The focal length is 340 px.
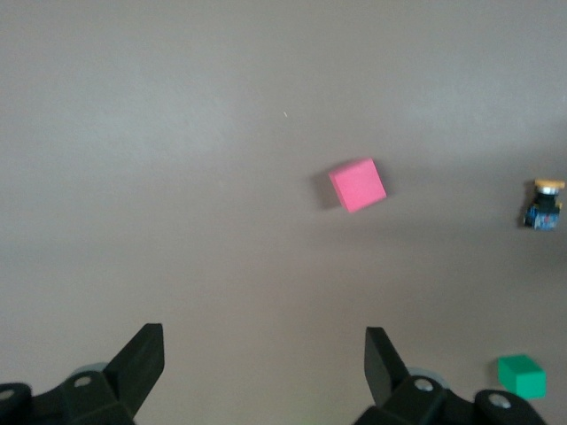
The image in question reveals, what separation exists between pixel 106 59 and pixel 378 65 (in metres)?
0.41

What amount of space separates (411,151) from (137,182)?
0.44 m

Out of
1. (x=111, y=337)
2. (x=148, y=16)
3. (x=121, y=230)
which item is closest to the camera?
(x=148, y=16)

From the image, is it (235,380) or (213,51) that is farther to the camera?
(235,380)

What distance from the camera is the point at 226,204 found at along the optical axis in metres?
0.56

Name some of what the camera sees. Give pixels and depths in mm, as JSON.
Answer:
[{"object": "button", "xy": [540, 206], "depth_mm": 538}]

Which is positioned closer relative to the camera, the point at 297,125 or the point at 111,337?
the point at 297,125

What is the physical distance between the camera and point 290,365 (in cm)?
61.8

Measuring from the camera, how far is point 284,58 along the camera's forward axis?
0.51 metres

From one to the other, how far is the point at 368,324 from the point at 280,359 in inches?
6.64

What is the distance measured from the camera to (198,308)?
593mm

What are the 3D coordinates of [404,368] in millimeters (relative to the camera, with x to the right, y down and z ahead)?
(40, 52, 116)

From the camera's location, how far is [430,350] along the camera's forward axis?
616mm

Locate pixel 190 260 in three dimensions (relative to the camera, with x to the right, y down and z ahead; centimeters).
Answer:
(-16.0, 7.5, 57.5)

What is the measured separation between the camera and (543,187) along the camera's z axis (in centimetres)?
53.3

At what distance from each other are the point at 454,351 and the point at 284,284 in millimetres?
335

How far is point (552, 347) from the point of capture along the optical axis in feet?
2.03

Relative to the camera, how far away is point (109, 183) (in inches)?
21.54
